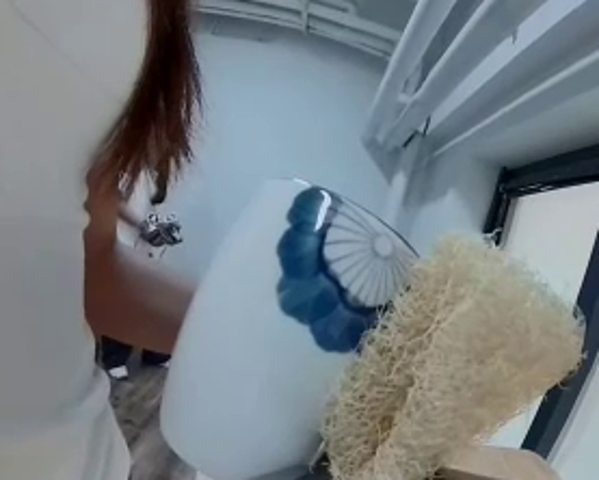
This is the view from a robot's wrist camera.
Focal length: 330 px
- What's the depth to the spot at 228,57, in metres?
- Approximately 2.778 metres.
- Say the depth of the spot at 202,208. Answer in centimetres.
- 273.2 centimetres, roughly.
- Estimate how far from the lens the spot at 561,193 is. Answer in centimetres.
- It's roughly 118.3 centimetres from the lens.
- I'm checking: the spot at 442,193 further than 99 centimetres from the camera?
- Yes
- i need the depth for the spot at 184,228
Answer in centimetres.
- Its depth is about 274.2 centimetres.
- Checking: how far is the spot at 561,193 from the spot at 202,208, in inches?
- Close to 97.5 inches.
